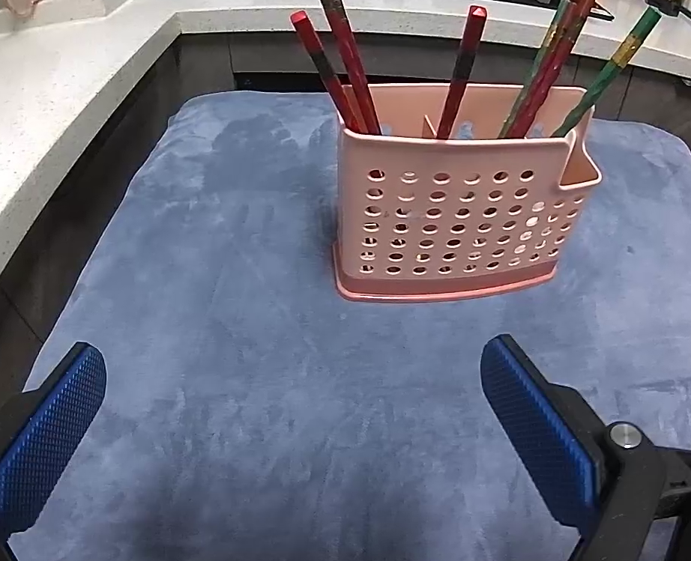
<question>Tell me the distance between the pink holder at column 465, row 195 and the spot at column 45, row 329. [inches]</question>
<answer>approx. 16.5 in</answer>
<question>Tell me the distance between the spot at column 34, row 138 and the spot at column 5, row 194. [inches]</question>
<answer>approx. 3.5 in</answer>
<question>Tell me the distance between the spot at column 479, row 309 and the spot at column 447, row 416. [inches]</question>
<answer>approx. 3.6 in</answer>
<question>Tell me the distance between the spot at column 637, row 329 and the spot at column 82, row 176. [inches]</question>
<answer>approx. 22.1 in</answer>
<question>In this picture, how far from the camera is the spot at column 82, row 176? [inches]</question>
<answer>approx. 17.0 in</answer>
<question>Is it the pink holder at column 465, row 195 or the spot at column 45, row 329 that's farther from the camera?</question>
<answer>the spot at column 45, row 329</answer>
